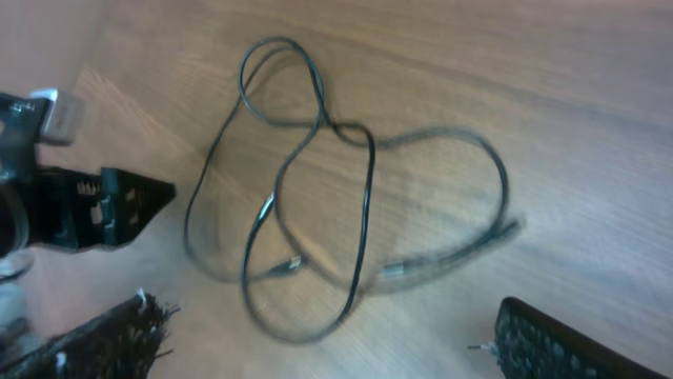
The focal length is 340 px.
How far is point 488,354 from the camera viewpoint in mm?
255

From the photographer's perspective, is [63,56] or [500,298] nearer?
[500,298]

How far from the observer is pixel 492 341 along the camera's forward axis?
10.05 inches

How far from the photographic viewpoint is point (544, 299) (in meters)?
0.245

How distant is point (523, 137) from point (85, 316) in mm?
644

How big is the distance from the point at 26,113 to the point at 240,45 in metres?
0.276

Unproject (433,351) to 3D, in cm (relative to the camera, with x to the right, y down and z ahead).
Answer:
(8.1, 13.2, 27.4)

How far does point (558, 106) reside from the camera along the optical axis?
26.6 centimetres

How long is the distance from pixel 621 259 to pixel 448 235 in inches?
4.52

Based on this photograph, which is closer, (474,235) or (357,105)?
(474,235)

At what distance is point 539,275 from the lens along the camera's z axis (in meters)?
0.249

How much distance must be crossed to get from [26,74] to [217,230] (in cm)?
61.5

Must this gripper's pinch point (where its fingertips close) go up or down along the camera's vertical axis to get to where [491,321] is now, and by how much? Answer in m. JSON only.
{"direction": "down", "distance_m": 0.067}

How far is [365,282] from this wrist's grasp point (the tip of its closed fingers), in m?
0.227

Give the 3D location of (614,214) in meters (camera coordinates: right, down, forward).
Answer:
(0.196, 0.018, 0.236)

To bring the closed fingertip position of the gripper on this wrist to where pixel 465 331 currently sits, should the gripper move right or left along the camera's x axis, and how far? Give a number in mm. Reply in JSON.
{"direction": "right", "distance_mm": 104}

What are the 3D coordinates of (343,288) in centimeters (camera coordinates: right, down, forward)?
(0.9, 9.6, 32.4)

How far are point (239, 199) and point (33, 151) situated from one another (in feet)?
0.647

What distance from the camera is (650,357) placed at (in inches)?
8.38

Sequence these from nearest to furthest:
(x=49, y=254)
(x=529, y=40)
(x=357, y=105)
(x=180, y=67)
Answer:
(x=529, y=40), (x=357, y=105), (x=180, y=67), (x=49, y=254)

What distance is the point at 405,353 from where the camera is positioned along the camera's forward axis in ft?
0.932

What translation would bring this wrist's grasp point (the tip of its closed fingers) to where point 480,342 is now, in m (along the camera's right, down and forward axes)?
(0.112, 0.084, 0.165)

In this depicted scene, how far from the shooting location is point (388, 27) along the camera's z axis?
36.1 centimetres

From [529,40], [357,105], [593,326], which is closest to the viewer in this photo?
[593,326]

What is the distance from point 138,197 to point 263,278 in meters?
0.151

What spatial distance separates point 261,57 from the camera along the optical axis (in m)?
0.451

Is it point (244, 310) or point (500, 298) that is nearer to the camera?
point (500, 298)
